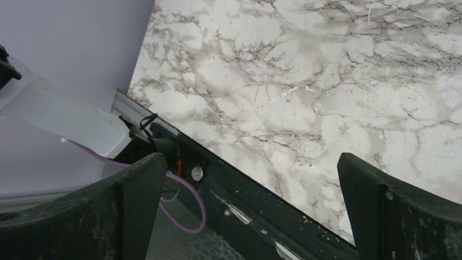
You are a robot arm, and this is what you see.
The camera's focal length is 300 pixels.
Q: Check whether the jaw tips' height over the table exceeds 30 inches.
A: no
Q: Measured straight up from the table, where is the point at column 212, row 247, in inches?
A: It's 0.0 inches up.
